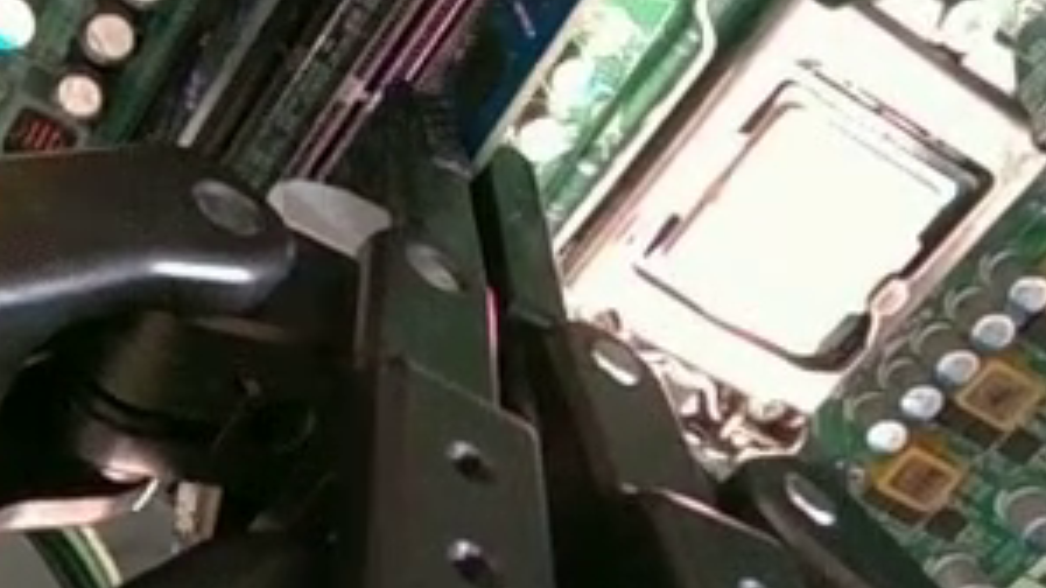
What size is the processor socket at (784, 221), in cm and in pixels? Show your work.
Physical size ≈ 5.5 cm
Endpoints: (667, 351), (938, 53)
Apparent size = √((938 - 667)² + (351 - 53)²) = 403 px
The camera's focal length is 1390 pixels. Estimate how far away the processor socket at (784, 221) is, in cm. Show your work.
Depth = focal length × physical size / apparent size = 1390 × 5.5 / 403 = 19.0 cm
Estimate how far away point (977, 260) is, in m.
0.196
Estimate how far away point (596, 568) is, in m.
0.107
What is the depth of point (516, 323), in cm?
13.7
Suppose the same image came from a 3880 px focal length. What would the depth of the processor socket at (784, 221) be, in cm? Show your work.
Depth = focal length × physical size / apparent size = 3880 × 5.5 / 403 = 53.0 cm
